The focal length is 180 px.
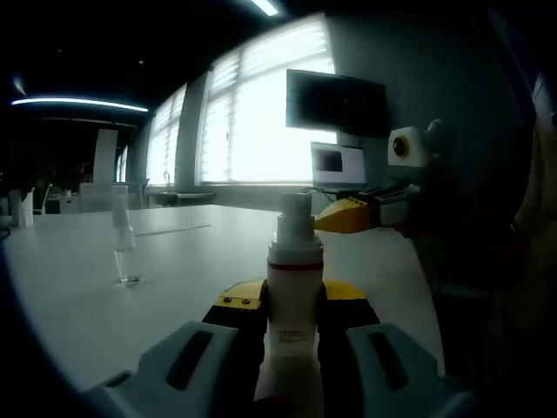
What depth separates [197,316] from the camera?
152mm

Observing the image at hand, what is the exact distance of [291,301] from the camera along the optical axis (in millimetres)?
87

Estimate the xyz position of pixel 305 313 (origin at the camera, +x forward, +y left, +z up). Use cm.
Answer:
(8.6, -1.2, -5.8)

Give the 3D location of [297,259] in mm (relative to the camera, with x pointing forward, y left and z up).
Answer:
(86, -7, -26)

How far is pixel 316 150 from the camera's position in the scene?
2.781 feet

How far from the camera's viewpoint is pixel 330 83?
2.818 ft

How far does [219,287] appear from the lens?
0.217 metres

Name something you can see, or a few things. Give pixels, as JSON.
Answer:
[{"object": "white table", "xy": [78, 296]}, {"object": "dark wall monitor", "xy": [338, 103]}, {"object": "clear plastic cover", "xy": [124, 246]}]

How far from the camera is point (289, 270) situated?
8.6cm

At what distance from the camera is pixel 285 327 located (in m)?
0.087

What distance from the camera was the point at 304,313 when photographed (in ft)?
0.283
